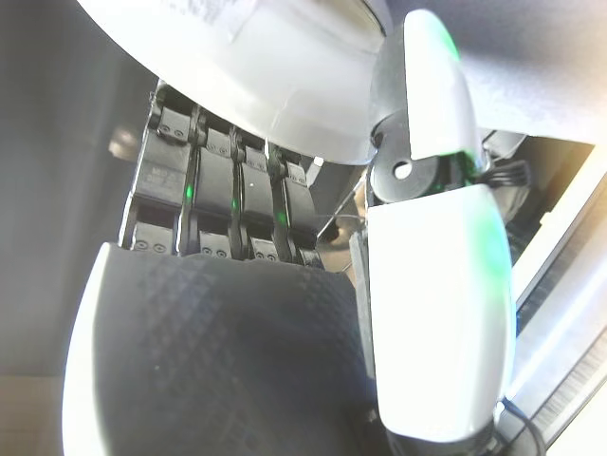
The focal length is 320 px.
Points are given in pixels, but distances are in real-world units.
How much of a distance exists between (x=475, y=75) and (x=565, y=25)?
9.2 cm

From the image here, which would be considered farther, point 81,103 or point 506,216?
point 506,216

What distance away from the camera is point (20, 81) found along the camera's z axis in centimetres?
58.3

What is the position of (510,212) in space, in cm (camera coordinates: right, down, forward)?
(83.6, -16.1, 132.4)

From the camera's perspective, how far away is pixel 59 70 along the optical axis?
1.987 ft

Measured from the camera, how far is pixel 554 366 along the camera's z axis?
0.386 meters

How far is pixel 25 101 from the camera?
59.9cm

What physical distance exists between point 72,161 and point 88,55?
220mm

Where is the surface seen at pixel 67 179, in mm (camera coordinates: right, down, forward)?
(-548, -159, 689)

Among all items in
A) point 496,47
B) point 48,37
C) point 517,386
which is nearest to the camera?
point 496,47

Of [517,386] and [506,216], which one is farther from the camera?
[506,216]

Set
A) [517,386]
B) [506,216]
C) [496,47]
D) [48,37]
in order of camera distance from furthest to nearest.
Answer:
[506,216] → [48,37] → [517,386] → [496,47]

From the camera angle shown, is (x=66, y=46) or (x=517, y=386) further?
(x=66, y=46)

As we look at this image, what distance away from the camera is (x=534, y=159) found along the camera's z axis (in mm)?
929

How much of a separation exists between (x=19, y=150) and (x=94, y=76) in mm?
217

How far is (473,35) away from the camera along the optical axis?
209mm

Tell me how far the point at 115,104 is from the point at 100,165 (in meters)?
0.141

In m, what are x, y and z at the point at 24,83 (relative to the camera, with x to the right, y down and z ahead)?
(-0.563, -0.325, 0.588)

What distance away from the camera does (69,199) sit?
2.316ft

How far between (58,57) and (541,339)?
962 mm

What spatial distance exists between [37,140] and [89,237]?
0.777 feet

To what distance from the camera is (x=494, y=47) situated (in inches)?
8.28

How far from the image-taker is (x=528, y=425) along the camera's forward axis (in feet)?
1.266
